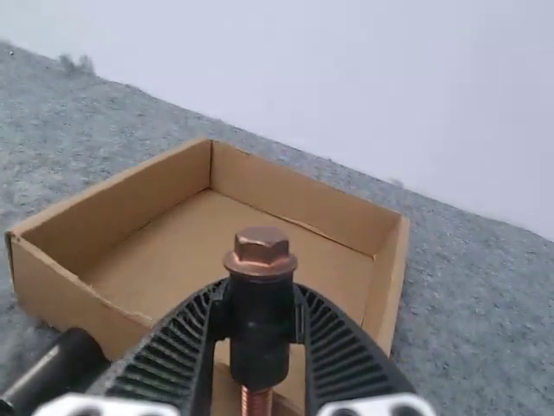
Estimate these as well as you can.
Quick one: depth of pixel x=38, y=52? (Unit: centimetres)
53.5cm.
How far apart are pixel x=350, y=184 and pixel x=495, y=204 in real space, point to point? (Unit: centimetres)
16.8cm.
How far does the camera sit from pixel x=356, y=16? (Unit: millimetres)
392mm.
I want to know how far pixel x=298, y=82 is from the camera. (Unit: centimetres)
44.6cm.
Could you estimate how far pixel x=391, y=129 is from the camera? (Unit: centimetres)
44.0cm.
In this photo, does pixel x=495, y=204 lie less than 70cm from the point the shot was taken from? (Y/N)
Y.
